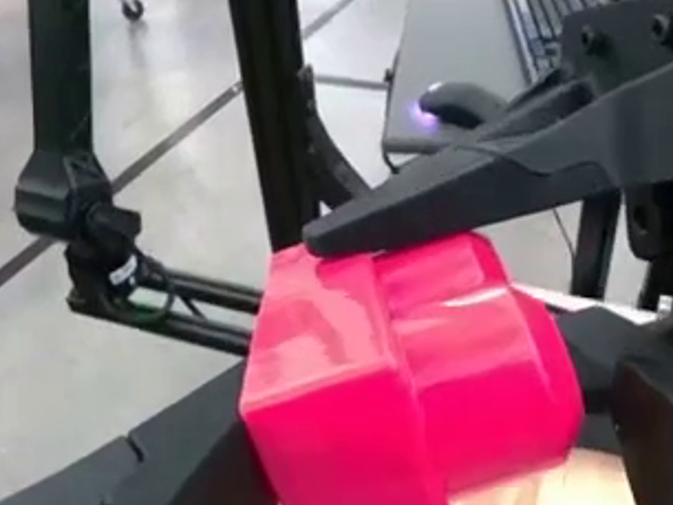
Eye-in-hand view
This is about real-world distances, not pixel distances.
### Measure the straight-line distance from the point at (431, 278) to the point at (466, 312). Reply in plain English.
roughly 2.2 centimeters

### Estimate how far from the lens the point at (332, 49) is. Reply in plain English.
Estimated at 339.2 centimeters.

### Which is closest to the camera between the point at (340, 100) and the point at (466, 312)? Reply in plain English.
The point at (466, 312).

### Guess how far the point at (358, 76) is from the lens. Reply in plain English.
It's roughly 314.4 centimeters from the lens.

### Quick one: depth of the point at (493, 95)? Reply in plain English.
Around 87.4 centimeters.

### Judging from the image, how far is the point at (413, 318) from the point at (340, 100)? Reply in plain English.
I'd say 293.2 centimeters.

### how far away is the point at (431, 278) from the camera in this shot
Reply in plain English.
Around 11.5 centimeters.

